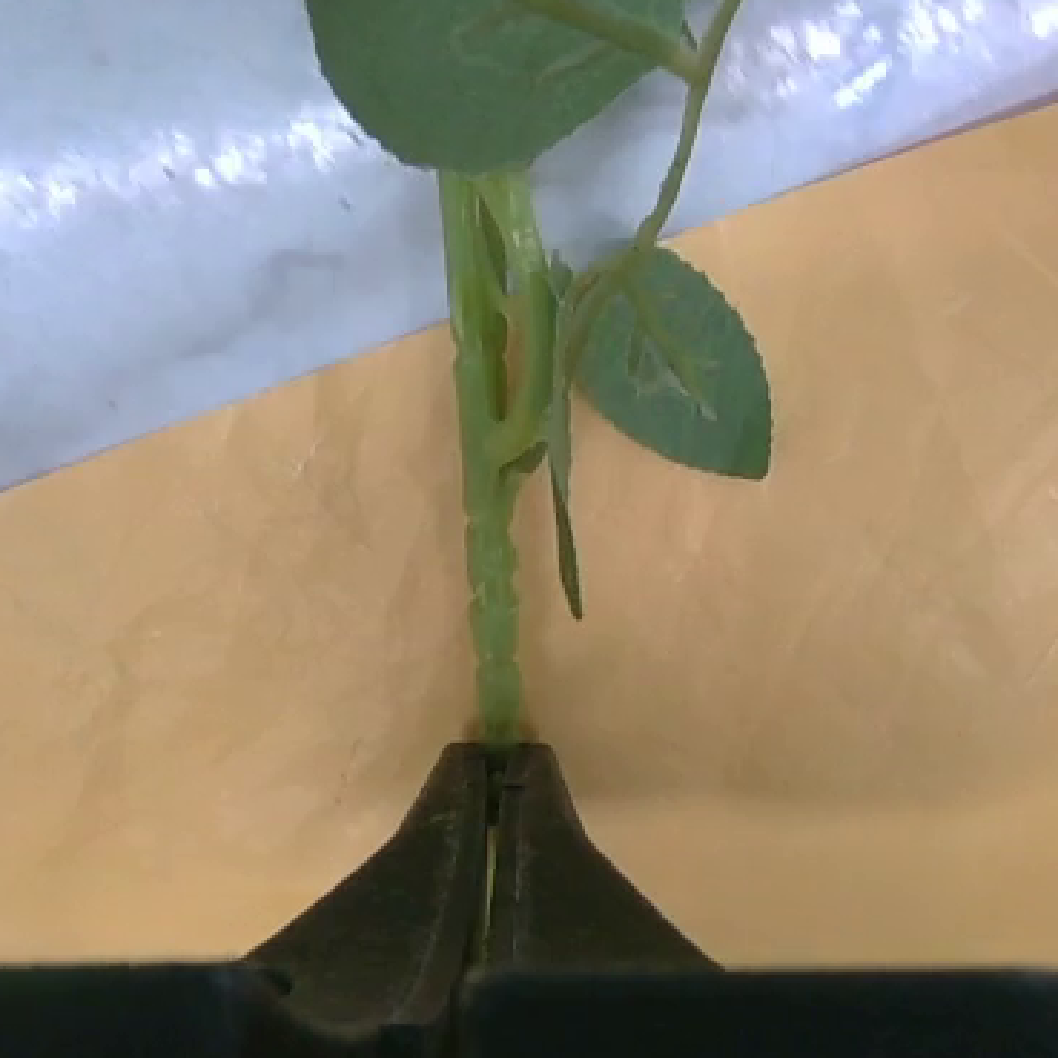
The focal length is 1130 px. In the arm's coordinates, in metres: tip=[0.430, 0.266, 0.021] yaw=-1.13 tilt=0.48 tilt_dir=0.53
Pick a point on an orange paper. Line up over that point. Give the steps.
Orange paper: at (939, 695)
Going straight down, the gripper lands at: (504, 771)
Gap right in the picture ≈ 0.056 m
Gap up in the picture ≈ 0.012 m
Picture right, in the arm's axes = (cos(yaw), sin(yaw)) = (cos(-1.13), sin(-1.13)) = (0.427, -0.904)
Picture up, in the arm's axes = (-sin(yaw), cos(yaw)) = (0.904, 0.427)
Move = gap right × picture right + gap up × picture up = 0.056 × (0.427, -0.904) + 0.012 × (0.904, 0.427) = (0.035, -0.045) m
Target = tip + move = (0.430, 0.266) + (0.035, -0.045) = (0.465, 0.221) m
Distance to move = √(0.035² + (-0.045)²) = 0.057 m
Lined up to begin with (within 0.02 m)? 0.057 ≥ 0.02, so no
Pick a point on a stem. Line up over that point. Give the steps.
Stem: at (474, 293)
Going straight down, the gripper lands at: (504, 771)
Gap right in the picture ≈ -0.001 m
Gap up in the picture ≈ 0.061 m
Picture right, in the arm's axes = (cos(yaw), sin(yaw)) = (cos(-1.13), sin(-1.13)) = (0.427, -0.904)
Picture up, in the arm's axes = (-sin(yaw), cos(yaw)) = (0.904, 0.427)
Move = gap right × picture right + gap up × picture up = -0.001 × (0.427, -0.904) + 0.061 × (0.904, 0.427) = (0.055, 0.027) m
Target = tip + move = (0.430, 0.266) + (0.055, 0.027) = (0.485, 0.293) m
Distance to move = √(0.055² + 0.027²) = 0.061 m
Lined up to begin with (within 0.02 m)? 0.061 ≥ 0.02, so no
